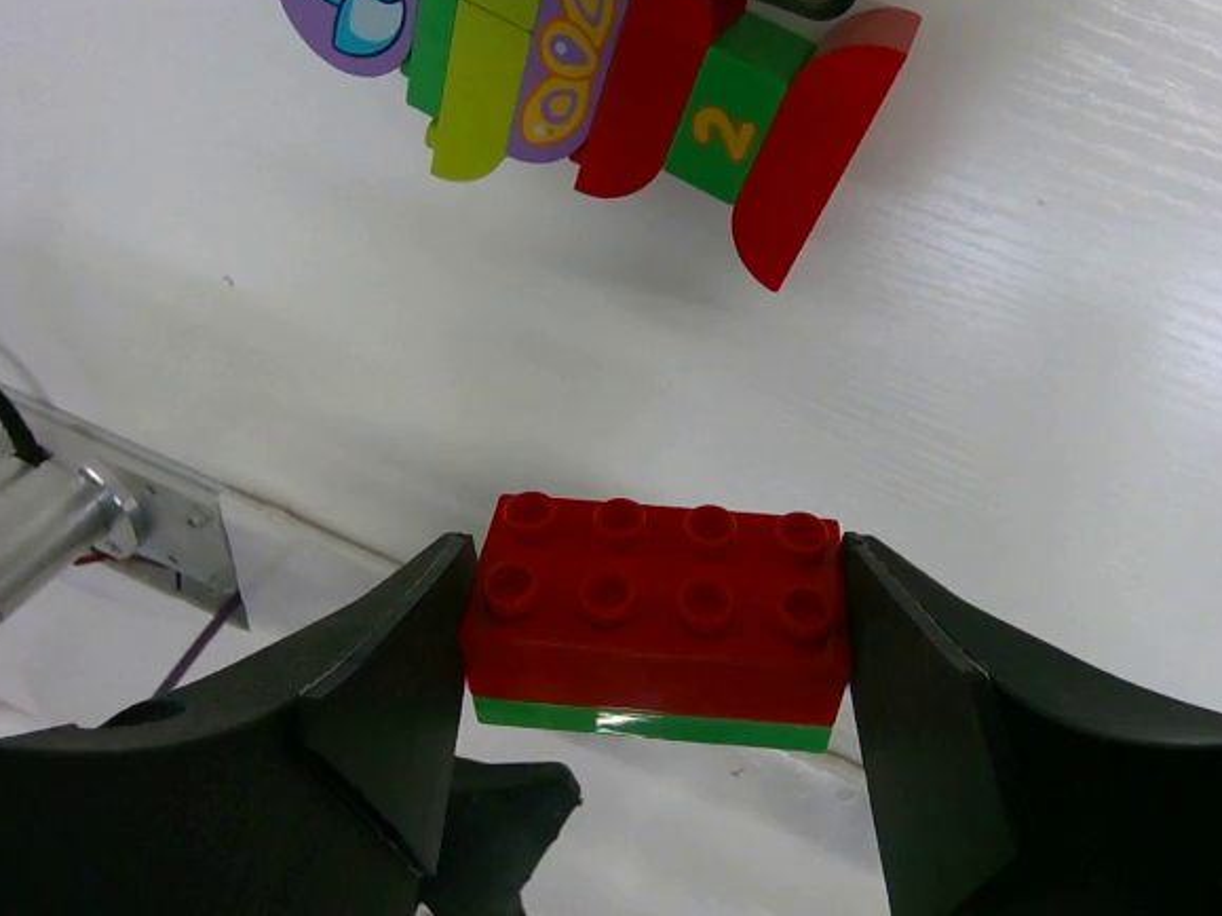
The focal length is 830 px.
### Does the green brick at 750,66 measure less than 30 mm from side to side?
Yes.

### how long the green brick at 750,66 in real life
Use millimetres.
~39 mm.

